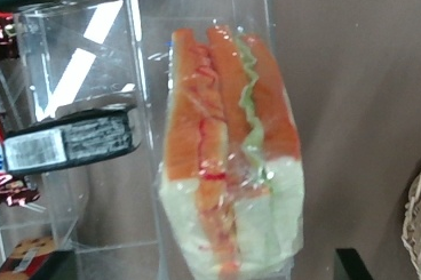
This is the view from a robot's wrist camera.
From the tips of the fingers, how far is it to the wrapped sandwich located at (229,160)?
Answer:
3.5 centimetres
